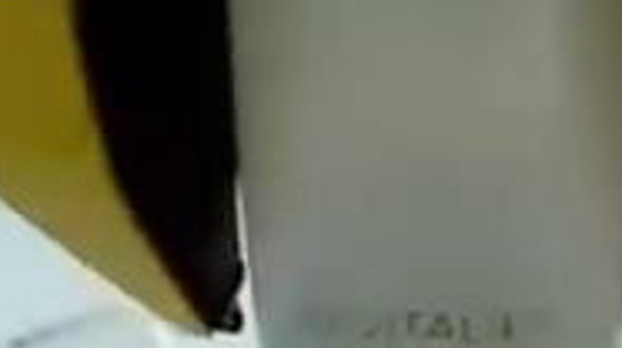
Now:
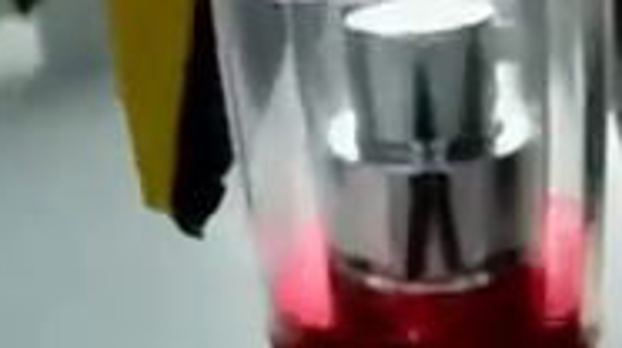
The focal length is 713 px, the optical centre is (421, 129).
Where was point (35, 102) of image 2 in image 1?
hidden
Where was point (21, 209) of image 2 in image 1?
hidden
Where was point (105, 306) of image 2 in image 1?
hidden
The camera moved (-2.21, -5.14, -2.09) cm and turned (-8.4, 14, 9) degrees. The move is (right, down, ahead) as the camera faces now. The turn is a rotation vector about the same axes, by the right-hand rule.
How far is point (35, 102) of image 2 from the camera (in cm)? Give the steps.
In image 1: hidden, so can't triangulate
Estimated depth: about 66.9 cm
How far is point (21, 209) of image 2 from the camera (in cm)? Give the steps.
In image 1: hidden, so can't triangulate
Estimated depth: about 41.3 cm
